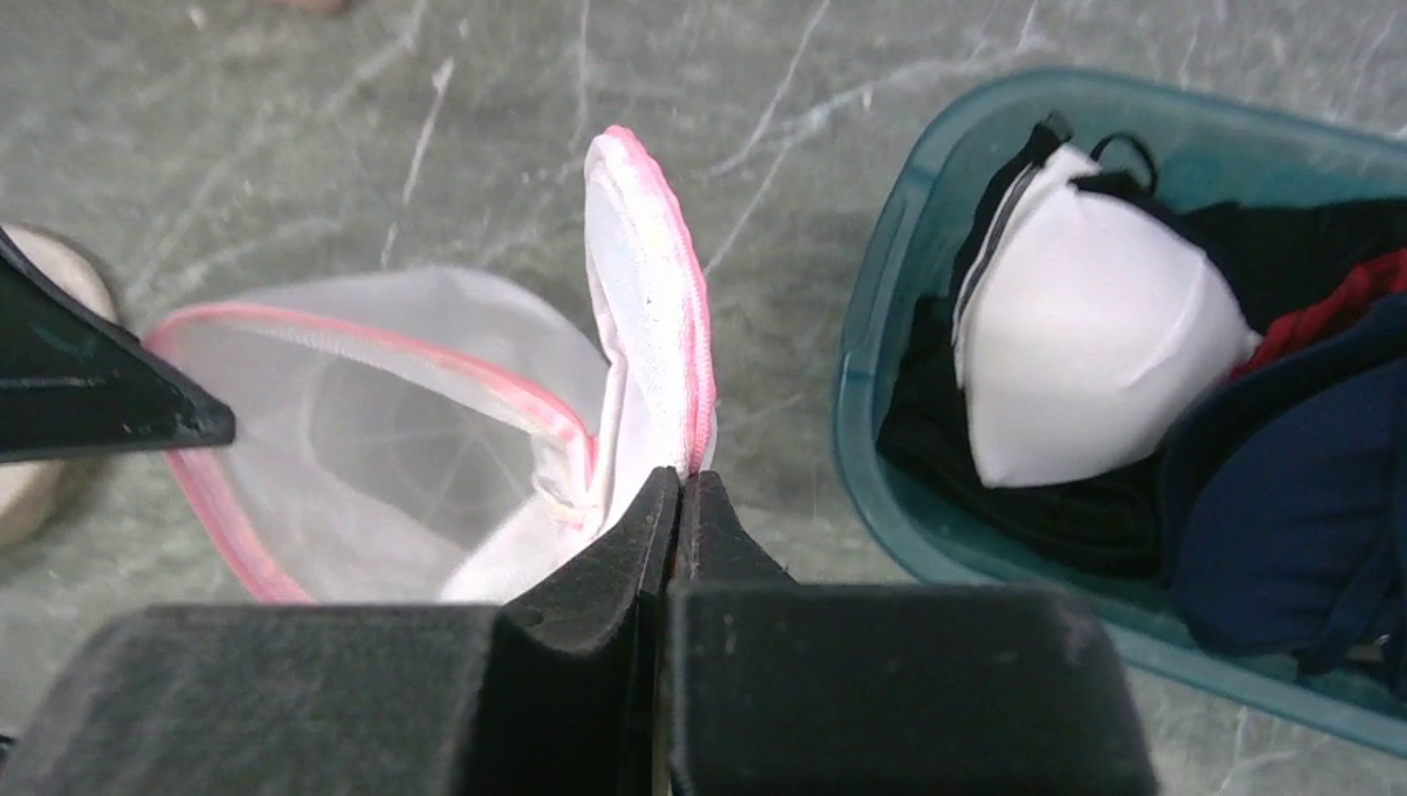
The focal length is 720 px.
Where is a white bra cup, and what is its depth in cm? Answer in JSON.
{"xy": [1087, 325], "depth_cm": 29.1}
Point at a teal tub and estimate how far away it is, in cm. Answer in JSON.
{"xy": [880, 355], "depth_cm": 30.6}
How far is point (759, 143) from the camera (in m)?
0.42
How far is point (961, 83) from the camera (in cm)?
42.5
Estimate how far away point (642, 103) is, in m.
0.43
